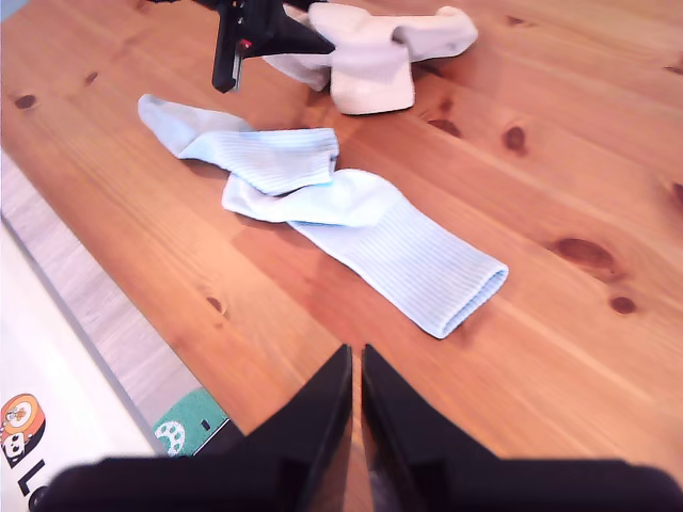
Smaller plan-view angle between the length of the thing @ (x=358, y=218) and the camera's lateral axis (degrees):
38°
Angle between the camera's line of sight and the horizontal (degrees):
58°
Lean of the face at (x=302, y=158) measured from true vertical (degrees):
84°
